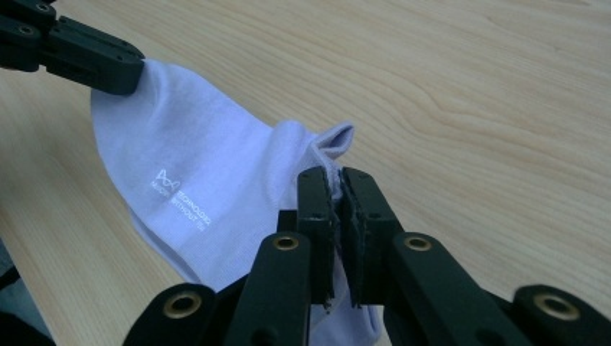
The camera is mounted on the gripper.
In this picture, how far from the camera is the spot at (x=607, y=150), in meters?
Approx. 0.176 m.
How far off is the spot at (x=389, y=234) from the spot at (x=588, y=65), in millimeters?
Approx. 235 mm.
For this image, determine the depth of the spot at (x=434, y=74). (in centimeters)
Approx. 22.6 cm.
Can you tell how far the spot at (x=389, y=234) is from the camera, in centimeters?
Approx. 7.6 cm.
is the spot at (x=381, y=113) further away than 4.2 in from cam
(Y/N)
Y.
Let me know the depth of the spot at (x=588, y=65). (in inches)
Approx. 8.3 in.
